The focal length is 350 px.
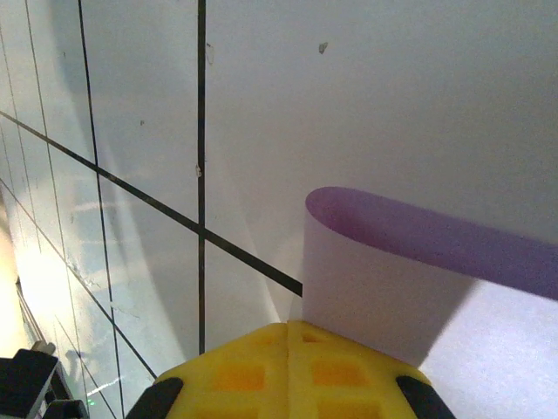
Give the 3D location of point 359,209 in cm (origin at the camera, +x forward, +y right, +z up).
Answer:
(7.2, 1.7, 0.1)

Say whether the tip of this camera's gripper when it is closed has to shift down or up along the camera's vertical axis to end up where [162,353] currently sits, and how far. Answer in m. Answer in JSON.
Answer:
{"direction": "down", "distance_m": 0.034}

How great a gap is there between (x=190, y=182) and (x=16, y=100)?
282mm

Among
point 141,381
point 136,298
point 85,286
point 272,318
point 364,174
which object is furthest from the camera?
point 85,286

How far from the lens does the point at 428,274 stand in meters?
0.06

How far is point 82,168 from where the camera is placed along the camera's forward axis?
20.1cm

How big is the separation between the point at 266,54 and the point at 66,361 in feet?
1.40

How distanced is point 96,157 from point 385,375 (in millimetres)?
175

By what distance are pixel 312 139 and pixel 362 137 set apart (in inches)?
0.50

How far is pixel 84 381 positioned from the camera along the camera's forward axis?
332 mm

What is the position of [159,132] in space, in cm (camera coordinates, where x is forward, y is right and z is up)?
(12.7, -4.4, 3.0)

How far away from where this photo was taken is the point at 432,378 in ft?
0.22

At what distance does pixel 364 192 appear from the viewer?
0.07 meters

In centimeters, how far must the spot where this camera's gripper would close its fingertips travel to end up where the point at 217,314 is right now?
3.8

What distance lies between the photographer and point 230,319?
11.7cm

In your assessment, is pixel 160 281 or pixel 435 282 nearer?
pixel 435 282

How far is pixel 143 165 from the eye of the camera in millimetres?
141

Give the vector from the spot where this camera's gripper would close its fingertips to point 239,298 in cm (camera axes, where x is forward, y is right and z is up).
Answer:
(1.8, -1.5, 0.7)

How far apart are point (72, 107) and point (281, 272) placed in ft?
0.56

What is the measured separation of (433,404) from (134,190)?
0.14 metres

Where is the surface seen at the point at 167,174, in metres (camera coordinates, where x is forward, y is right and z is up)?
(0.128, -0.041, 0.015)

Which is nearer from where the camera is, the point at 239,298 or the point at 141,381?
the point at 239,298

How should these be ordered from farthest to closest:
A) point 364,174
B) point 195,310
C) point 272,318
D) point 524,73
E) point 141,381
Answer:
point 141,381 > point 195,310 > point 272,318 > point 364,174 > point 524,73

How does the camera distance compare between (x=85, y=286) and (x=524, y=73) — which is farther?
(x=85, y=286)

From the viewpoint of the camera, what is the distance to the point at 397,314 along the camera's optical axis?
2.76 inches

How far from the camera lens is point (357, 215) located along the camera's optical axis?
0.07 meters

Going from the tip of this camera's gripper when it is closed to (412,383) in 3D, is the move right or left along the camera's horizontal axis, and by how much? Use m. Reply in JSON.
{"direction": "right", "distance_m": 0.021}
